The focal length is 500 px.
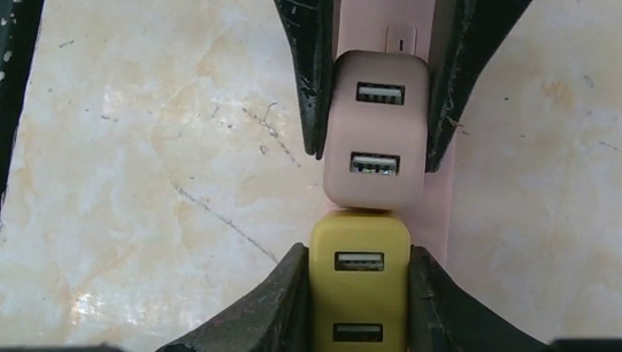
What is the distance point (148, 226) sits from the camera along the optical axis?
0.202 m

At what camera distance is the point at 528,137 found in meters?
0.196

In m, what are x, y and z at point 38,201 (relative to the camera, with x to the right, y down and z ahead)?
(-0.103, 0.010, 0.205)

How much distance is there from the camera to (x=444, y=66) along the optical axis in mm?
110

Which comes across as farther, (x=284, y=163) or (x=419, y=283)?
(x=284, y=163)

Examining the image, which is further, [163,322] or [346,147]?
[163,322]

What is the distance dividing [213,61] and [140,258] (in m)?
0.082

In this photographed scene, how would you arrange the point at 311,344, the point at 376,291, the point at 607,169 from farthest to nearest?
the point at 607,169
the point at 376,291
the point at 311,344

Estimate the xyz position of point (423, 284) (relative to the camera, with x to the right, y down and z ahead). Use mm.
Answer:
(25, 24, 106)

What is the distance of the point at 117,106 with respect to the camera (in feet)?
0.671

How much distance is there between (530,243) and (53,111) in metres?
0.196

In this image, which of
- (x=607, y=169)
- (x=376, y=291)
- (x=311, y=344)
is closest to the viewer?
(x=311, y=344)

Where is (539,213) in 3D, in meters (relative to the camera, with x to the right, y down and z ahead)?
(0.094, 0.015, 0.194)

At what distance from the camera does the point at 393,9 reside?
0.655 feet

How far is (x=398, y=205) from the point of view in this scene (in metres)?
0.124

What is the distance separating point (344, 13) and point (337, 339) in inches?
6.00

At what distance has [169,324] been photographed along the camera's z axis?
20.0 centimetres

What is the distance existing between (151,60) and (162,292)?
3.56 inches

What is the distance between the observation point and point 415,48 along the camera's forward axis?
0.646ft

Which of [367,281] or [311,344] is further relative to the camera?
[367,281]

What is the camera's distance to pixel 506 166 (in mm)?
196

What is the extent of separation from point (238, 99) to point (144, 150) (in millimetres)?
41

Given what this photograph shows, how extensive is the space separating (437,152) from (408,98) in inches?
0.65
